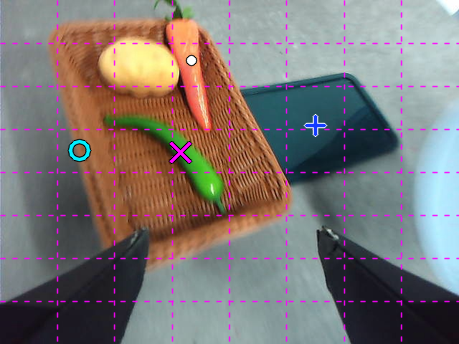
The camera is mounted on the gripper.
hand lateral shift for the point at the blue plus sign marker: right: 12 centimeters
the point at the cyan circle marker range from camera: 31 centimeters
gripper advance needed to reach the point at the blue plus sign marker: 37 centimeters
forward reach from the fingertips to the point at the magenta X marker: 24 centimeters
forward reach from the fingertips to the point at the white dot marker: 32 centimeters
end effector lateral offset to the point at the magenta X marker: left: 6 centimeters
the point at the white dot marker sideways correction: left: 5 centimeters
